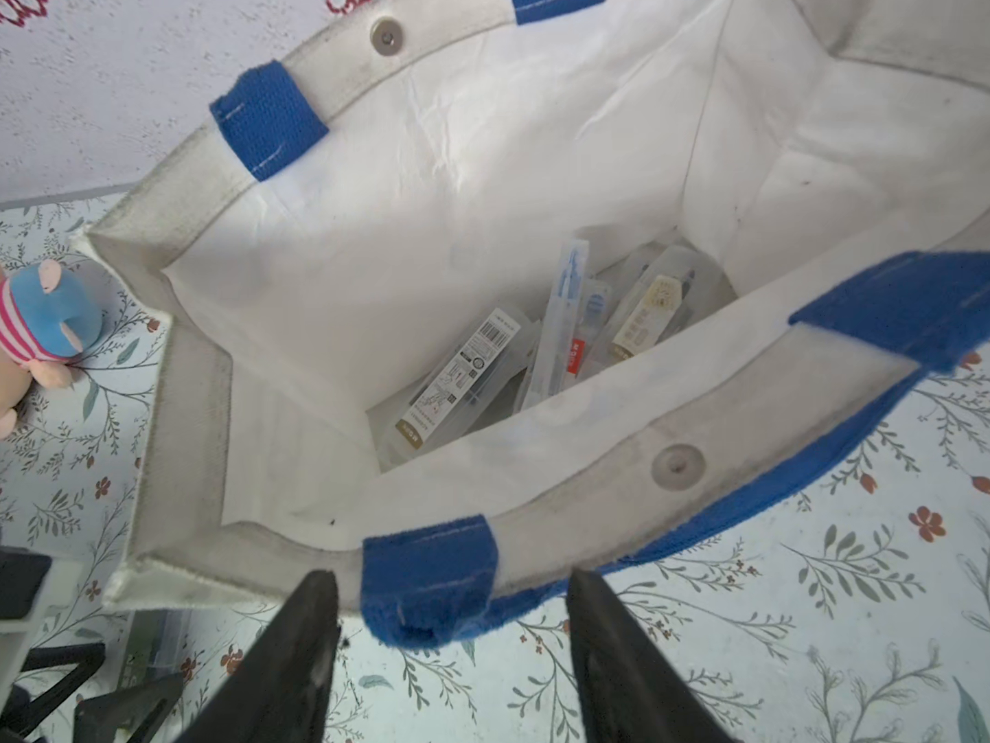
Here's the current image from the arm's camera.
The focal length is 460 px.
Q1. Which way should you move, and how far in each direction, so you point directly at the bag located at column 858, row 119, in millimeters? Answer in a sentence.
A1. The horizontal and vertical correction to target the bag is 147 millimetres right and 80 millimetres up.

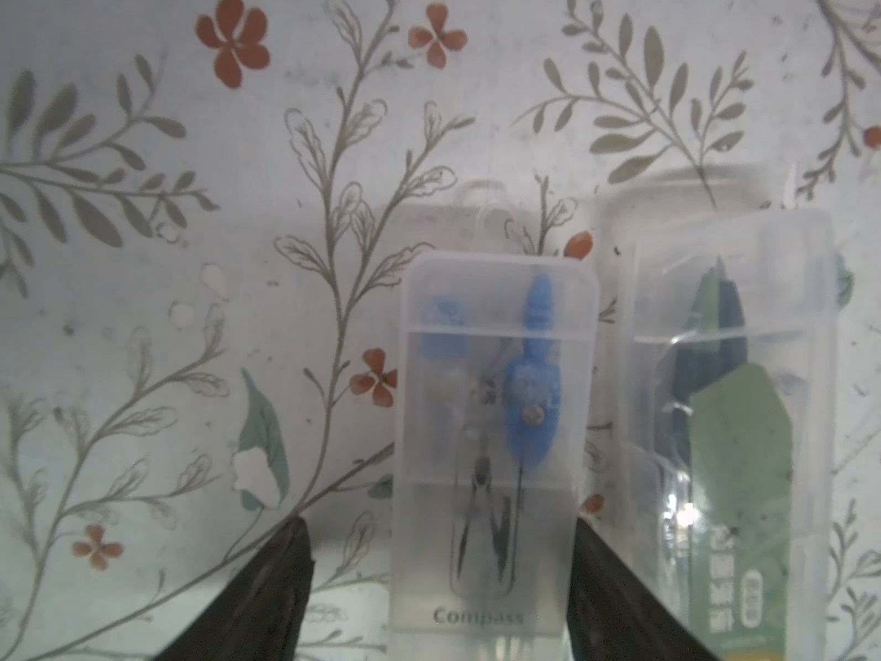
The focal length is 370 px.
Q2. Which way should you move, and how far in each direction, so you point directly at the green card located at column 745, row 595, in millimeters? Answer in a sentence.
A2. The horizontal and vertical correction to target the green card located at column 745, row 595 is 70 millimetres right and 3 millimetres down.

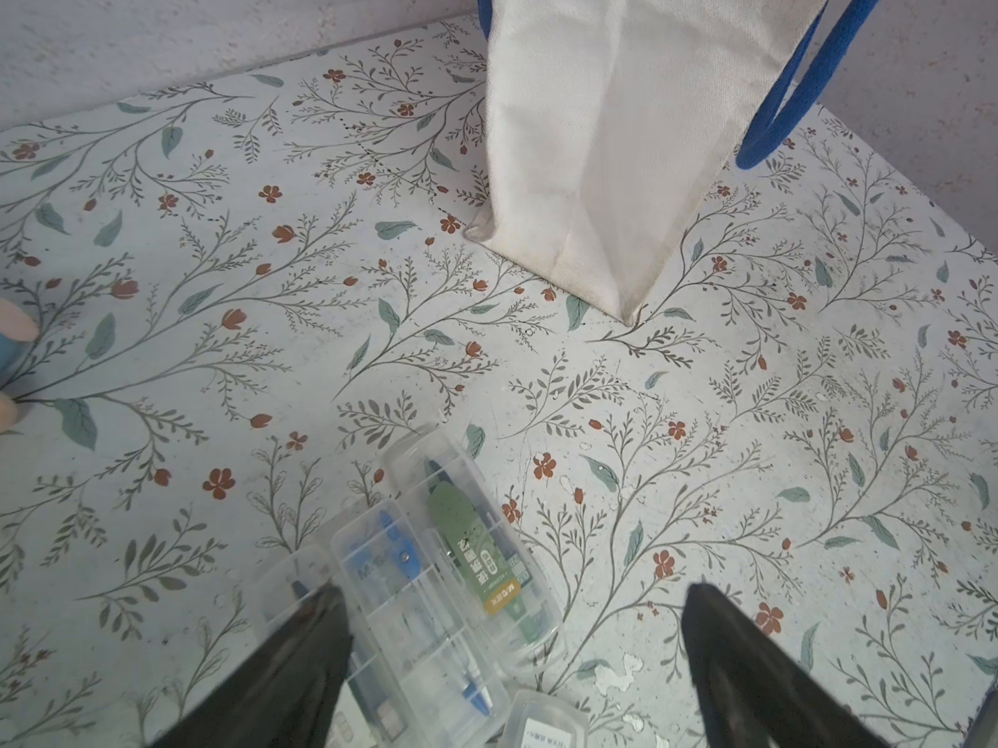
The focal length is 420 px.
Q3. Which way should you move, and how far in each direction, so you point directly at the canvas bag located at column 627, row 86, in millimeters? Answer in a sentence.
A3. The horizontal and vertical correction to target the canvas bag is 49 millimetres right and 112 millimetres up.

